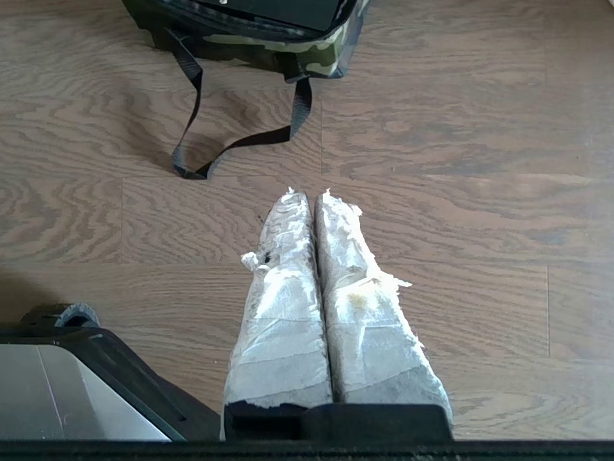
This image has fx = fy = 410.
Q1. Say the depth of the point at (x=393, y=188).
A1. about 0.597 m

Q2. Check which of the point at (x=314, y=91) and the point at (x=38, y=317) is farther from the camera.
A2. the point at (x=314, y=91)

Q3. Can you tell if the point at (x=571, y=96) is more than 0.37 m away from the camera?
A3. yep

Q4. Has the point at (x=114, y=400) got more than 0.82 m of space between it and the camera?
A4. nope

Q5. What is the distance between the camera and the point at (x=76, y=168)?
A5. about 0.595 m

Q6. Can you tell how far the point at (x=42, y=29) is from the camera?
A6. about 0.603 m

